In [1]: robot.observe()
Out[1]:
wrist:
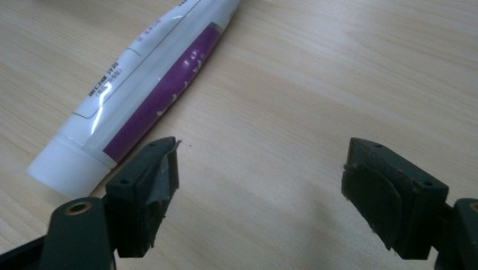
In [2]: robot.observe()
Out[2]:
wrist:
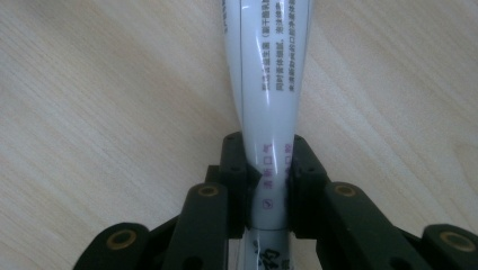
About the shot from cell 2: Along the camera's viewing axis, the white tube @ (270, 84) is 7.5 cm out.
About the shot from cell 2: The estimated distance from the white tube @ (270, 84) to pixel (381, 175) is 7.8 cm.
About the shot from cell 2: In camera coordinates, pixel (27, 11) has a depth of 10.7 cm.
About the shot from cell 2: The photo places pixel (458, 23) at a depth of 10.5 cm.
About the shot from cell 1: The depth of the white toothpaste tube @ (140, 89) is 12.9 cm.
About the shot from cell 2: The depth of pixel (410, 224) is 11.8 cm.
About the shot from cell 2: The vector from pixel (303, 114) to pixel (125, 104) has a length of 8.2 cm.
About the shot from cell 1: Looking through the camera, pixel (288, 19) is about 18.8 cm away.
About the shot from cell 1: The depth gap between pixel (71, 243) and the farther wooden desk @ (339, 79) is 11.3 cm.
